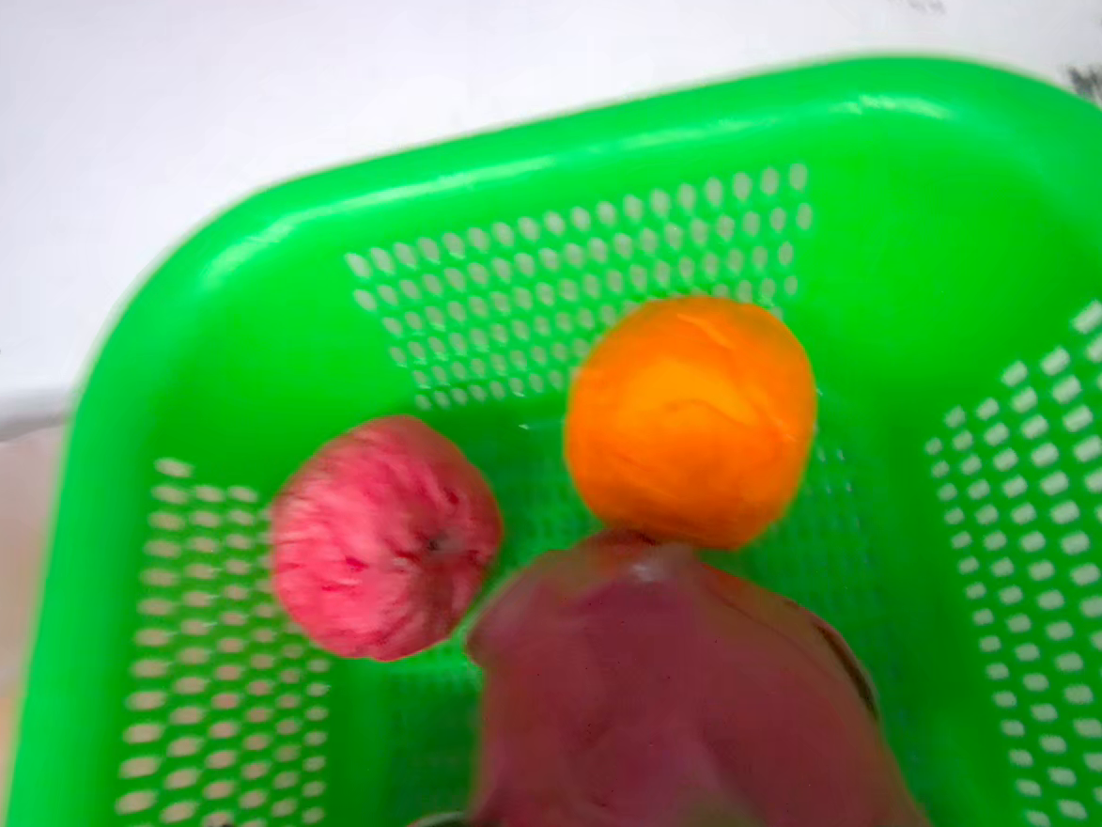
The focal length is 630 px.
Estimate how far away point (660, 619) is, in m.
0.136
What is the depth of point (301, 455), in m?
0.212
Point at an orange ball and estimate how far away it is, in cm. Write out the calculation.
Pixel: (691, 394)
Edges: (569, 397), (811, 441)
Size in the image = sqrt((811 - 569)**2 + (441 - 397)**2) = 246 px
Real size ~ 6.6 cm
Depth = focal length * real size / size in the image = 630 * 6.6 / 246 = 16.9 cm
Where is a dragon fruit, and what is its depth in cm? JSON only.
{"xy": [691, 788], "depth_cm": 11.8}
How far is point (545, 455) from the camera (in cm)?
24.0
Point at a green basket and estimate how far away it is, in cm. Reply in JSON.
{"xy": [1079, 538], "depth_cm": 15.2}
